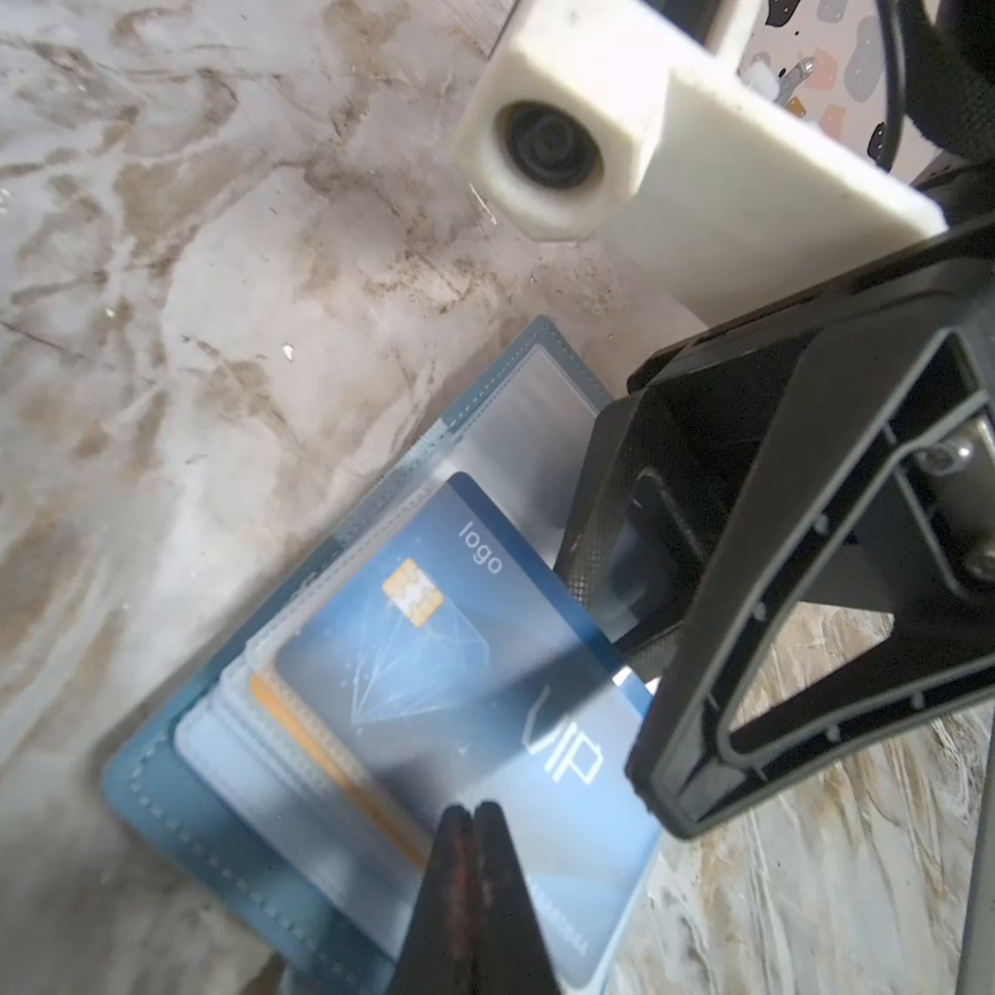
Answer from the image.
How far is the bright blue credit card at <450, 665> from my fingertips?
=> 2.7 cm
